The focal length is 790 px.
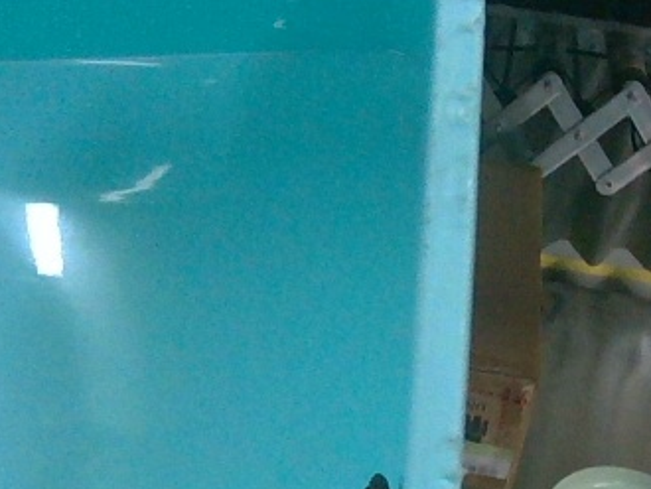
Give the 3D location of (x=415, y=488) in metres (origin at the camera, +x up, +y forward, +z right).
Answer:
(-0.023, 0.073, 0.008)

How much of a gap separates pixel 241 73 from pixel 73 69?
0.040m

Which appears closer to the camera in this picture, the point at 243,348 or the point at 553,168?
the point at 243,348

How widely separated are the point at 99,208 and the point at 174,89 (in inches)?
1.26

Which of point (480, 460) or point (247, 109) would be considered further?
point (480, 460)

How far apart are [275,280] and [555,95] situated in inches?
41.66

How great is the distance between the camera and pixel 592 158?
1167mm

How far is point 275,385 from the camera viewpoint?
153 millimetres

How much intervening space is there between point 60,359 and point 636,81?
3.540 ft

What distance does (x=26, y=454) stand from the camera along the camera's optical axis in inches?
6.32

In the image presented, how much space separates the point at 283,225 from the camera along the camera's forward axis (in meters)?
0.163

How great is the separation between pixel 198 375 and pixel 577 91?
109.8cm

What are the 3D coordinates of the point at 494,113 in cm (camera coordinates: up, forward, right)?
(18.2, 113.1, 23.7)

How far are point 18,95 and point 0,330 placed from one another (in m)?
0.055

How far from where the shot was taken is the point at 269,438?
15.0 centimetres

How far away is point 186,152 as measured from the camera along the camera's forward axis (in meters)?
0.171

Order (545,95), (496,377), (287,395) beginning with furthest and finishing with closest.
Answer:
(545,95) → (496,377) → (287,395)

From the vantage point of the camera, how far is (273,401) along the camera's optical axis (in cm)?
15.2

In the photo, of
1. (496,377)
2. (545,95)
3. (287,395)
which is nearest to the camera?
(287,395)

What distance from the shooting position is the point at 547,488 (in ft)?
2.897

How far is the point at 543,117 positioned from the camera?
117.9cm

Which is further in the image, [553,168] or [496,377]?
[553,168]

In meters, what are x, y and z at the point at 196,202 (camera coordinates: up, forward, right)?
(0.008, 0.167, -0.027)
